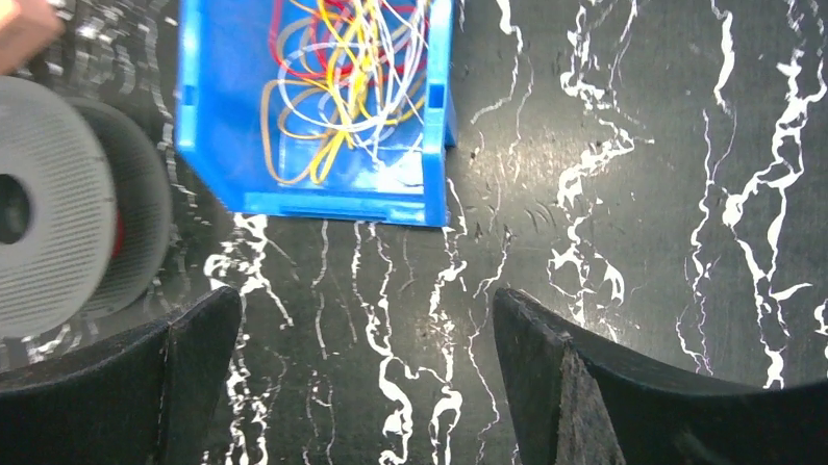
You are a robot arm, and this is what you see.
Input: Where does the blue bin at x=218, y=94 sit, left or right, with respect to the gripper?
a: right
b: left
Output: b
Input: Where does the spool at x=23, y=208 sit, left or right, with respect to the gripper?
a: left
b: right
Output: a
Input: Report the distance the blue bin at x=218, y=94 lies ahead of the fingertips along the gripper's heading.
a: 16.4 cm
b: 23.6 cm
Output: a
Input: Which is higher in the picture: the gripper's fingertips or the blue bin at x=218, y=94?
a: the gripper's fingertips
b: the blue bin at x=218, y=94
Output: b
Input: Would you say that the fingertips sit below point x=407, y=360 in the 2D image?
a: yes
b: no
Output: b
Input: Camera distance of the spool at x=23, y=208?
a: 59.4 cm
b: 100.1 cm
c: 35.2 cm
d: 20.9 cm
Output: c
